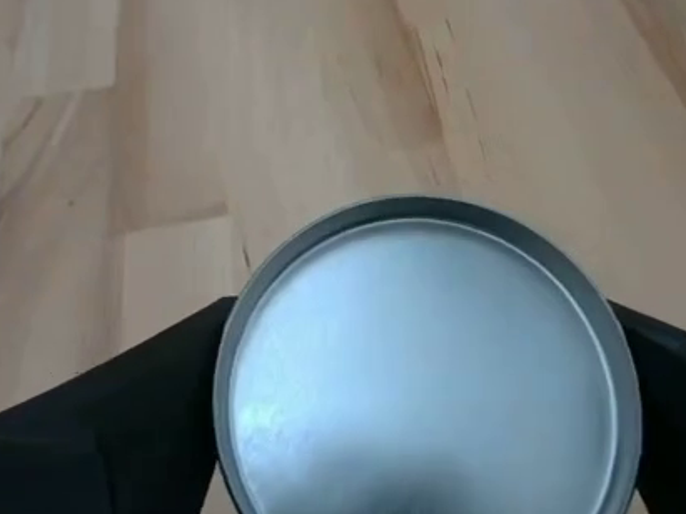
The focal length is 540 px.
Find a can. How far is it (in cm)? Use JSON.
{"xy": [426, 389], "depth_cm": 8.7}
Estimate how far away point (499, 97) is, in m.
0.243
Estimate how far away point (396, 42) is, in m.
0.259
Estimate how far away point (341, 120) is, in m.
0.237
